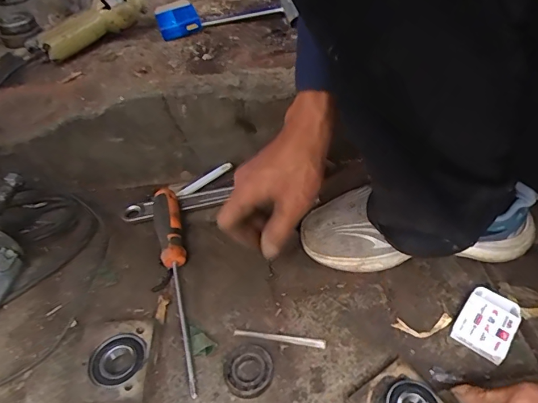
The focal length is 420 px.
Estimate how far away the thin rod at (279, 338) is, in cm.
42.8
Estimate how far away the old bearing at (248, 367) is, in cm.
40.0
